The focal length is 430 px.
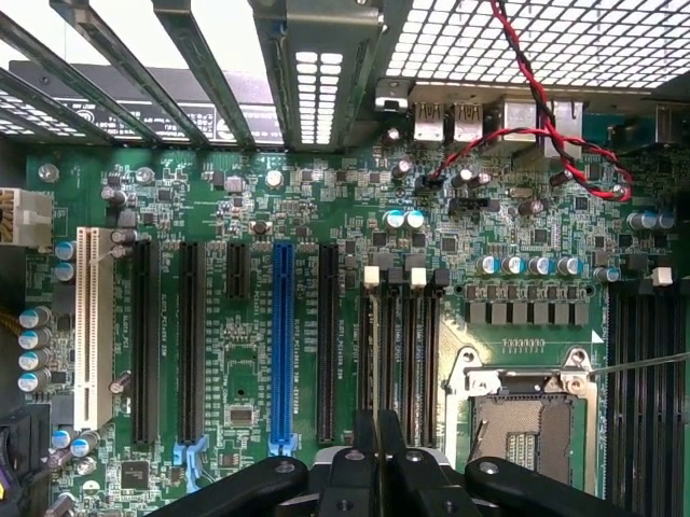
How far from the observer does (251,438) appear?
0.197m

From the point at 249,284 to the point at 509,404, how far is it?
5.40 inches

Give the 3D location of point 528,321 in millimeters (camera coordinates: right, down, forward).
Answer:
(89, 28, 203)

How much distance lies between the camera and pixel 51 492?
7.45 inches

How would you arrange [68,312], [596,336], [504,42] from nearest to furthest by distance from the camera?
[504,42] < [68,312] < [596,336]

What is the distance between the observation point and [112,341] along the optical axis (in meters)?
0.190

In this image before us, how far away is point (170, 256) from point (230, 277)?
0.100ft

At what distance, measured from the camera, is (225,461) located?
0.642ft

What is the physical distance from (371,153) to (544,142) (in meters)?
0.075

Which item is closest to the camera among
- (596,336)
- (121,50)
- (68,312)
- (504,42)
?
(121,50)

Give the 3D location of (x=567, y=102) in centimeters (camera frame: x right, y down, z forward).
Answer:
(9.4, -6.8, 17.7)

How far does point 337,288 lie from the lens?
0.197 metres

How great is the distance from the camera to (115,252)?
0.181 m

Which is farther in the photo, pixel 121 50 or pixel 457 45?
pixel 457 45

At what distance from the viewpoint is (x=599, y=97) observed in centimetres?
17.7

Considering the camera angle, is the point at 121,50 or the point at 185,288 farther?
the point at 185,288

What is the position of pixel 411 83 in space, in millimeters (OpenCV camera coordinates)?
(27, -72, 169)

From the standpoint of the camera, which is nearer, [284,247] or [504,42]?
[504,42]

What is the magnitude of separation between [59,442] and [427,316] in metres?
0.173

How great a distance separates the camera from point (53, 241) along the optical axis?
189 millimetres

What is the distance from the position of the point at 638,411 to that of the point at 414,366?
11.7cm

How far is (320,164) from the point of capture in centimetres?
20.0

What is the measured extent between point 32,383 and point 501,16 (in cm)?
21.9
